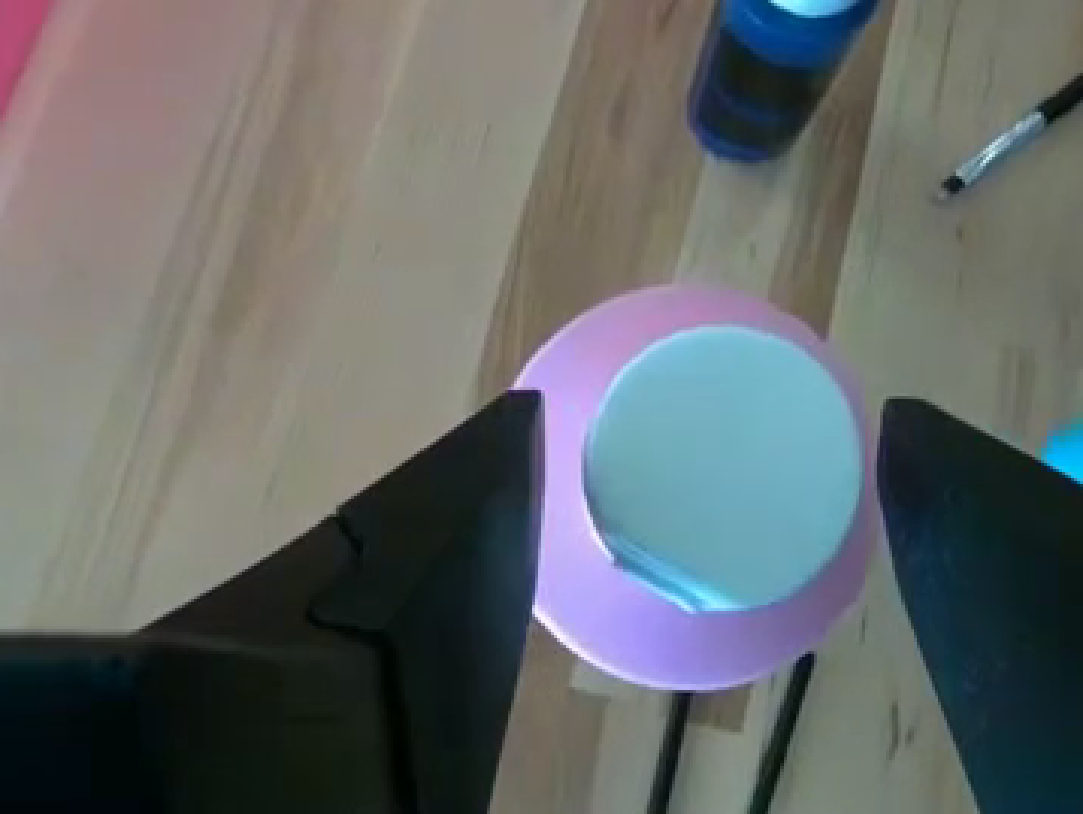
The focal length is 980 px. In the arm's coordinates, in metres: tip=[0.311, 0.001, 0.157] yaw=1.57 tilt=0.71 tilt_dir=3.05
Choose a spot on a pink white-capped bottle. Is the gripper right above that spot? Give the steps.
Pink white-capped bottle: at (703, 470)
Going straight down, the gripper lands at: (719, 458)
Error right in the picture ≈ -0.004 m
Error up in the picture ≈ -0.004 m
Picture right, in the arm's axes = (cos(yaw), sin(yaw)) = (cos(1.57), sin(1.57)) = (0.001, 1.000)
Picture up, in the arm's axes = (-sin(yaw), cos(yaw)) = (-1.000, 0.001)
Move = error right · picture right + error up · picture up = -0.004 · (0.001, 1.000) + (-0.004) · (-1.000, 0.001) = (0.004, -0.004) m
Goal = tip + move = (0.311, 0.001) + (0.004, -0.004) = (0.315, -0.003) m
Distance to move = √(0.004² + (-0.004)²) = 0.006 m
Lined up (within 0.02 m)? 0.006 < 0.02, so yes
